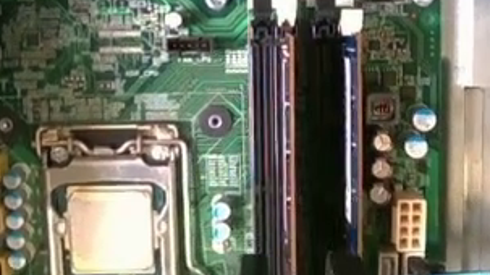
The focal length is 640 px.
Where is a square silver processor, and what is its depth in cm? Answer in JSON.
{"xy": [109, 238], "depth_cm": 22.7}
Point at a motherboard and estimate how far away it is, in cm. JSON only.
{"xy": [47, 160], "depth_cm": 22.6}
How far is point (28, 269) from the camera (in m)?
0.23
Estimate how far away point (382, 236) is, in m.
0.23
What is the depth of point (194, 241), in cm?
23.3
